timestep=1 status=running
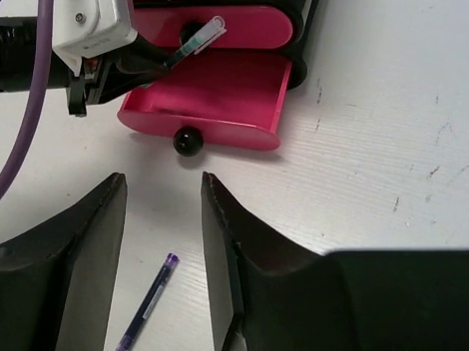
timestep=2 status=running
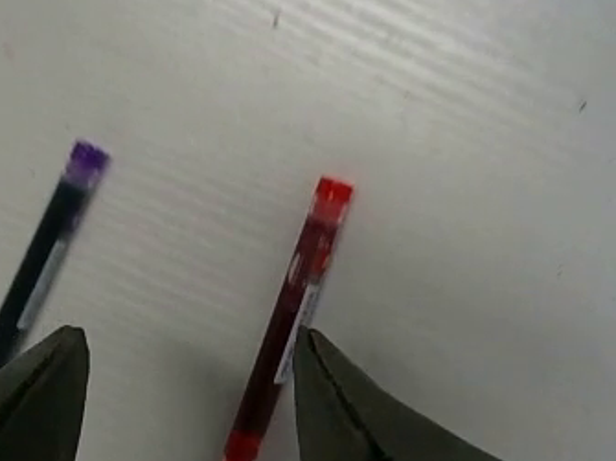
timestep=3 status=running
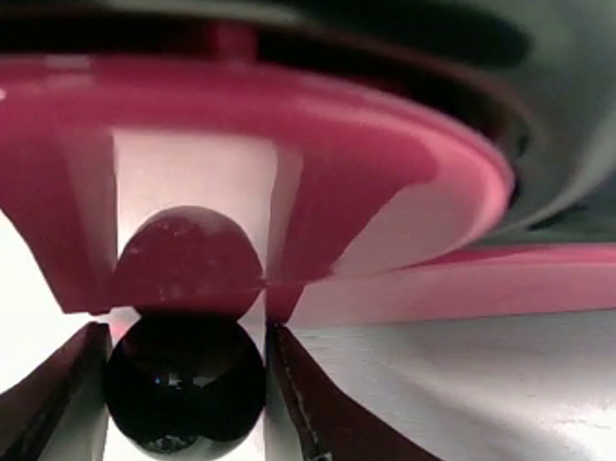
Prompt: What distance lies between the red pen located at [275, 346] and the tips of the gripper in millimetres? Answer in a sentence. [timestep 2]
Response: I'd put it at 58 millimetres.

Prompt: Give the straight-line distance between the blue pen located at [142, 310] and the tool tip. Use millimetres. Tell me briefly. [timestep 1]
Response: 226 millimetres away.

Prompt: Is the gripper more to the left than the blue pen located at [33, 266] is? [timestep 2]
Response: No.

